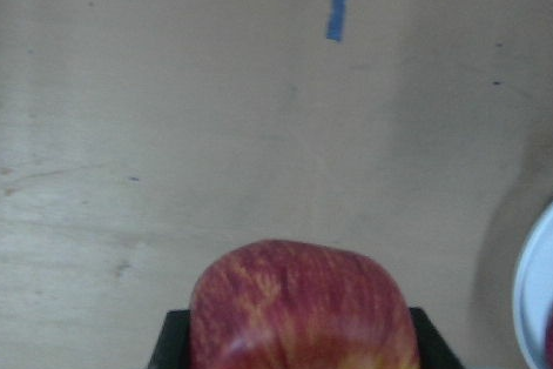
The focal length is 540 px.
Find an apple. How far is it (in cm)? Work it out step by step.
Pixel: (302, 333)
Edges: (189, 330), (413, 330)
Apparent size = 413 - 189 = 224 px
True size ≈ 5.3 cm
Distance = focal length × true size / apparent size = 540 × 5.3 / 224 = 12.8 cm
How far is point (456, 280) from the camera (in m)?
0.363
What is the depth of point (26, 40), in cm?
33.3
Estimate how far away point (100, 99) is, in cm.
33.9
